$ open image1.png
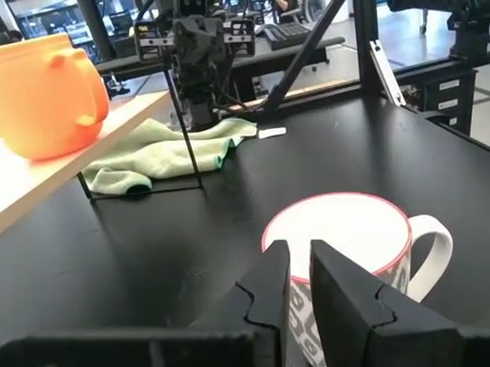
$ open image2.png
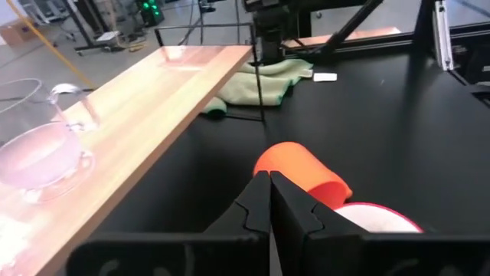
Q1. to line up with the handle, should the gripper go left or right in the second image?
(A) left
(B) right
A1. (A) left

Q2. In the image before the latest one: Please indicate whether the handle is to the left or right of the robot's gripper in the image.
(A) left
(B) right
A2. (B) right

